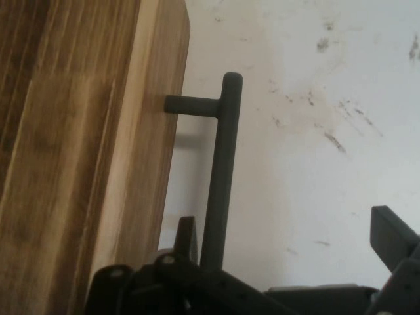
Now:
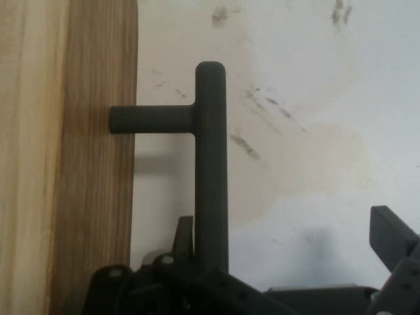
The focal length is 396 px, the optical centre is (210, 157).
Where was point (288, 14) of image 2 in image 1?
[376, 48]
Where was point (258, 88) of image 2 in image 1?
[348, 101]
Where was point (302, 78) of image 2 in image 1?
[383, 97]
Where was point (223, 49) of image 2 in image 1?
[324, 69]
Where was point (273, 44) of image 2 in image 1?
[362, 70]
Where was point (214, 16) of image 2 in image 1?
[318, 45]
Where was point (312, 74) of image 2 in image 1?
[391, 94]
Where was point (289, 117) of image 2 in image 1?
[371, 124]
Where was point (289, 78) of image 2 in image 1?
[373, 96]
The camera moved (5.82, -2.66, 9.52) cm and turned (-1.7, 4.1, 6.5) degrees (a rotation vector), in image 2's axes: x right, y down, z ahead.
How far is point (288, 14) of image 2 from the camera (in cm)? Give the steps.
Same point in image 1: (376, 48)
Lens distortion: small
Corrected for the turn = (376, 48) rotated by (1.7, -4.1, -6.5) degrees = (331, 22)
Shift in x = 331 - 288 = 43 px
Pixels from centre = 331 - 210 = 121 px
Depth = (focal length * move right - pixels from centre * move ahead) / shift = (396 * 5.82 - 121 * 9.52) / 43 = (2304.72 - 1151.92) / 43 = 1152.8 / 43 = 26.8 cm
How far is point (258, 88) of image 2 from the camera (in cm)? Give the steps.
Same point in image 1: (348, 101)
Lens distortion: small
Corrected for the turn = (348, 101) rotated by (1.7, -4.1, -6.5) degrees = (310, 77)
Shift in x = 310 - 258 = 52 px
Pixels from centre = 310 - 210 = 100 px
Depth = (focal length * move right - pixels from centre * move ahead) / shift = (396 * 5.82 - 100 * 9.52) / 52 = (2304.72 - 952) / 52 = 1352.72 / 52 = 26.0 cm
